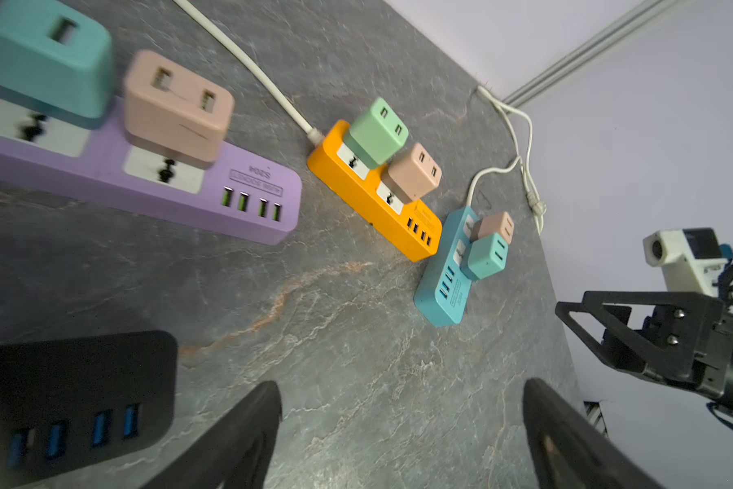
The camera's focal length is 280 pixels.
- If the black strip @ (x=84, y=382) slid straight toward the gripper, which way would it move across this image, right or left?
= right
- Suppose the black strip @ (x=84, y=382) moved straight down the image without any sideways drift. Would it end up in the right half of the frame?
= no
